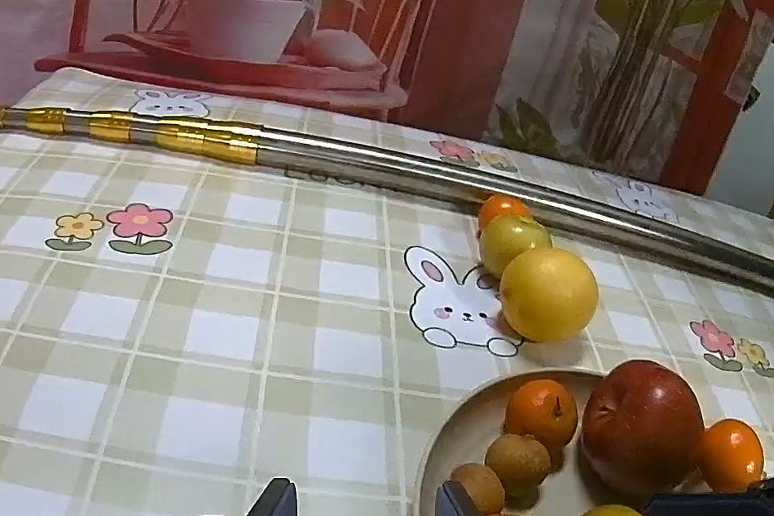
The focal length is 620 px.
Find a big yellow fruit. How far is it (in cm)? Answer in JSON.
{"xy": [546, 286], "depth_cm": 32.9}
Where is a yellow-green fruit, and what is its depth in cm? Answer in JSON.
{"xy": [509, 234], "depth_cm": 37.4}
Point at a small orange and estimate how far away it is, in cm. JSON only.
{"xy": [729, 446], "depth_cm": 25.8}
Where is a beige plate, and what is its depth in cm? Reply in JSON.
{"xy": [573, 488], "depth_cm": 27.6}
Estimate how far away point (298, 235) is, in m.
0.390
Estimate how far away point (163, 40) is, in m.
0.653
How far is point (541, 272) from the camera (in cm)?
33.2
